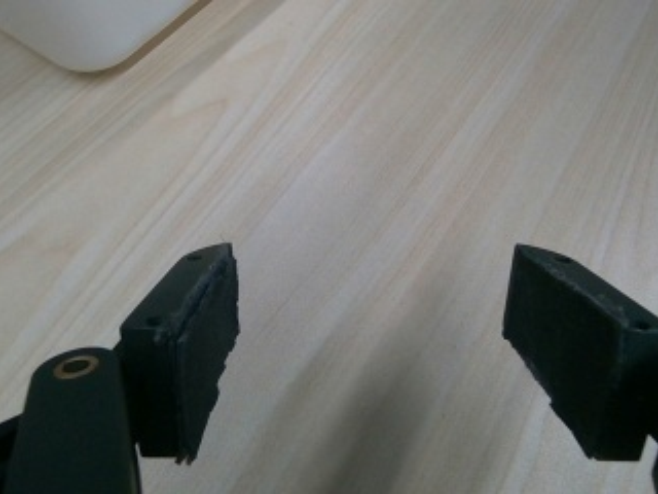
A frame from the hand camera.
Q1. Determine the additional camera distance of point (x=112, y=245) over point (x=360, y=406). Use centimetres.
A1. 2.6 cm.

Q2. Let me know whether point (x=56, y=64) is farther from the camera than 26 cm.
A2. Nope.

Q3. What depth does the camera see point (x=521, y=159) at in centimetres?
A3. 16.7 cm.

Q4. Going by depth from the camera, is point (x=498, y=293) the nearer one relative to point (x=44, y=68)?
A4. Yep.

Q5. Depth estimate for point (x=517, y=97), please. Use centimetres.
A5. 18.0 cm.

